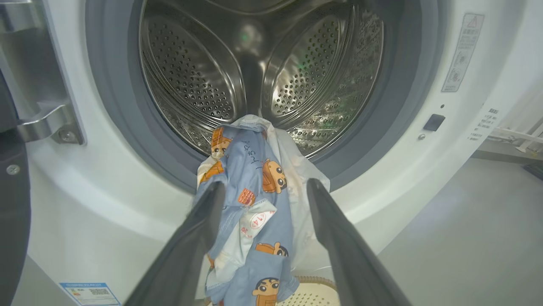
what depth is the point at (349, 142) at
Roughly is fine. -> 31 centimetres
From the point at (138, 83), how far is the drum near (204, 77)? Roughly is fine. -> 37 centimetres
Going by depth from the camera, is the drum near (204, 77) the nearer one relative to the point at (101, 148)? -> nope
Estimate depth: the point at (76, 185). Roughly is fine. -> 20 centimetres
